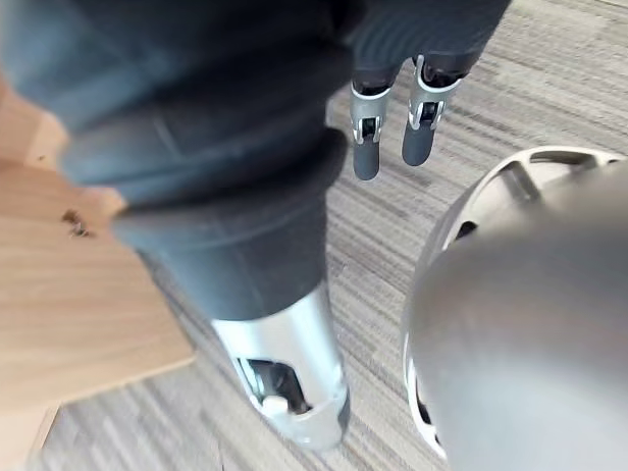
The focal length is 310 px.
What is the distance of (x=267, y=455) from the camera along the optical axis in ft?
2.08

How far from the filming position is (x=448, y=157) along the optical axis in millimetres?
563

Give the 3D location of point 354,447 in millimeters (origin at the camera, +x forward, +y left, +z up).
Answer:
(566, -75, -396)

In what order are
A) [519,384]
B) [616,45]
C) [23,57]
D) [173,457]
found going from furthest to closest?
[173,457] > [616,45] > [519,384] > [23,57]

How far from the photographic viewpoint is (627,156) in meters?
0.47

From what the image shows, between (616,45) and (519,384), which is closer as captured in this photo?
(519,384)

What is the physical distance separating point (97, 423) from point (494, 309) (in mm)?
1135

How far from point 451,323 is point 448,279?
0.01m

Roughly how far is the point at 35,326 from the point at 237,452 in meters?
0.47

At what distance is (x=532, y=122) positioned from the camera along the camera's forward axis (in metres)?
0.52

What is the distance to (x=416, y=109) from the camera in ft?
0.51

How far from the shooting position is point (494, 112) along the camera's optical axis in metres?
0.54

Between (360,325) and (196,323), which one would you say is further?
(196,323)

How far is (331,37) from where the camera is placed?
0.171 ft

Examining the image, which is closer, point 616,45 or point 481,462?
point 481,462

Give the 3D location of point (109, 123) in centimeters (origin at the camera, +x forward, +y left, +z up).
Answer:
(4.1, 2.7, 1.5)

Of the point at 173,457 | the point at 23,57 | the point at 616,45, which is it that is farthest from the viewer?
the point at 173,457

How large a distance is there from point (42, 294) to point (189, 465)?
1.656 feet

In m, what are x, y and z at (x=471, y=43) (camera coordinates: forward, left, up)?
(0.076, -0.037, 0.046)

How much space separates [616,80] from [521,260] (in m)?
0.64

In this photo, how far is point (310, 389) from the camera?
75 mm

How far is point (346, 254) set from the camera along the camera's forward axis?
2.021 ft
